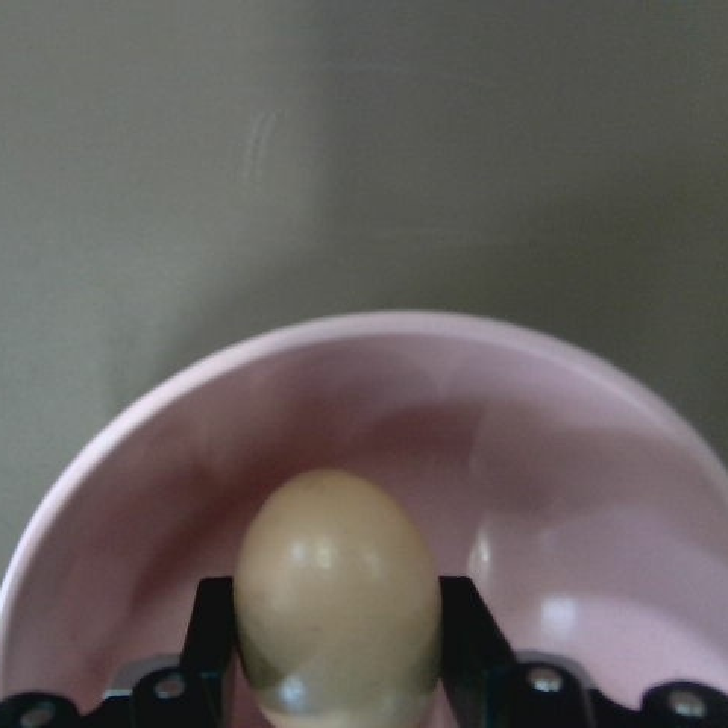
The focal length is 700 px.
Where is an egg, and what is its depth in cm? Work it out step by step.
Location: (337, 595)
Edges: (234, 599), (439, 599)
Span in pixels = 439 − 234 = 205 px
Real span ≈ 4.1 cm
Depth = focal length × real span / span in pixels = 700 × 4.1 / 205 = 14.0 cm
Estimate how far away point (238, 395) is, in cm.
12.3
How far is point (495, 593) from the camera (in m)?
0.16
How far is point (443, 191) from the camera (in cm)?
15.7
